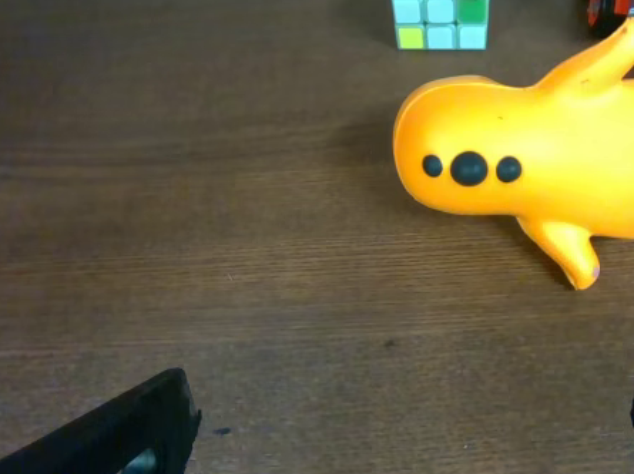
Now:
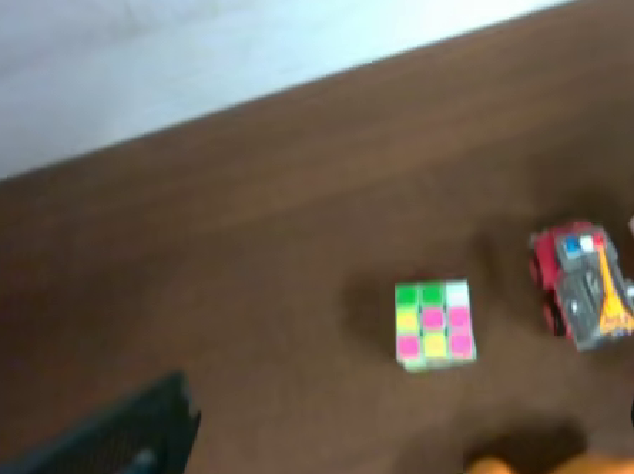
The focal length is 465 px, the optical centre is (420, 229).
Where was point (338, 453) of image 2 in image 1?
[281, 106]
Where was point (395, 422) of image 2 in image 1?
[363, 88]
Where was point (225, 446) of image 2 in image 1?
[152, 84]
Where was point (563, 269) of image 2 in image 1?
out of view
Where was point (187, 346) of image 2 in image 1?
[155, 5]
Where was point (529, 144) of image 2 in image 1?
out of view
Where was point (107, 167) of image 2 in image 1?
out of view
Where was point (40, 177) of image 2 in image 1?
out of view
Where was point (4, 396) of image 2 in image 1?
out of view
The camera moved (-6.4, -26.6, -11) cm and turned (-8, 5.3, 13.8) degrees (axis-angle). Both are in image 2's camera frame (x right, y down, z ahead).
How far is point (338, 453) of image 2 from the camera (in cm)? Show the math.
Same point in image 1: (281, 106)
Lens distortion: small
Without the rotation = (281, 106) rotated by (8, -5.3, -13.8) degrees = (190, 74)
Shift in y = 74 - 453 = -379 px
Pixels from centre = 74 - 229 = -155 px
Depth = (focal length × move down - pixels from centre × move ahead) / shift = (465 × (-26.6) - (-155) × (-11)) / (-379) = (-12369 - 1705) / (-379) = -14074 / (-379) = 37.1 cm
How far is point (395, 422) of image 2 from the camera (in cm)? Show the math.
Same point in image 1: (363, 88)
Lens distortion: small
Without the rotation = (363, 88) rotated by (8, -5.3, -13.8) degrees = (272, 35)
Shift in y = 35 - 422 = -387 px
Pixels from centre = 35 - 229 = -194 px
Depth = (focal length × move down - pixels from centre × move ahead) / shift = (465 × (-26.6) - (-194) × (-11)) / (-387) = (-12369 - 2134) / (-387) = -14503 / (-387) = 37.5 cm
